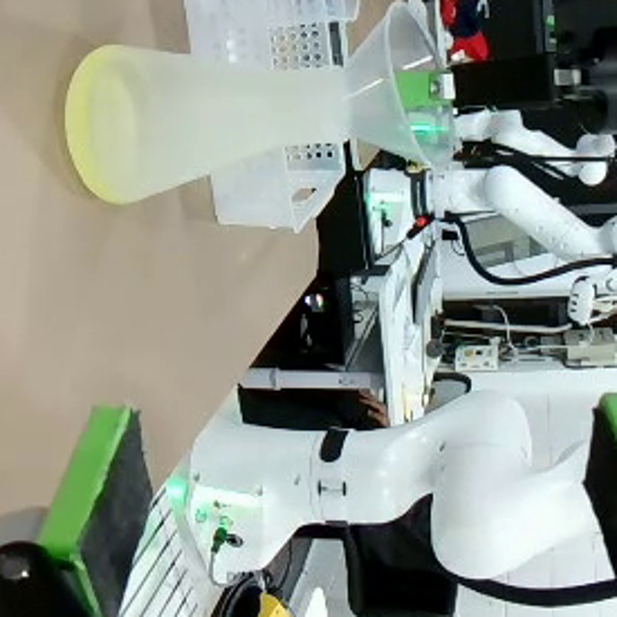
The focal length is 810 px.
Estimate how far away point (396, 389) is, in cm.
213.4
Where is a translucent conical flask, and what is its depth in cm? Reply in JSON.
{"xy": [158, 122], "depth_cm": 47.7}
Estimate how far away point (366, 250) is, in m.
1.981
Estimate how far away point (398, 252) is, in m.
2.110
